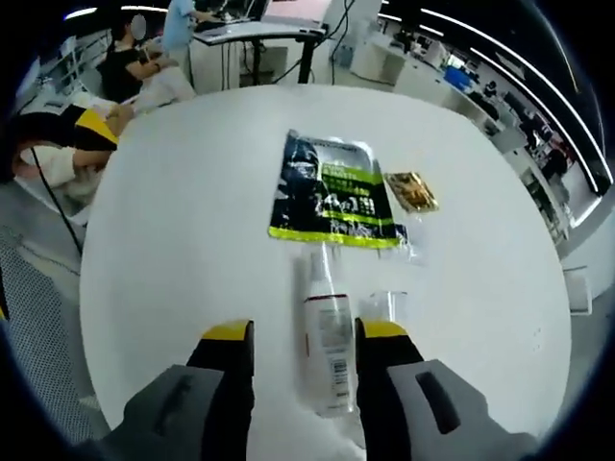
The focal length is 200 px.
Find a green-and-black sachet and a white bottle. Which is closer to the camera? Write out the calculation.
Green-and-black sachet: pixel (330, 187), depth ≈ 20.4 cm
White bottle: pixel (328, 351), depth ≈ 10.8 cm
Depths: 10.8 < 20.4
Closer: white bottle
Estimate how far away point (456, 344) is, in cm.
13.8
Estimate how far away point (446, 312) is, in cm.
15.5
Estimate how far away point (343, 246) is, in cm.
17.7
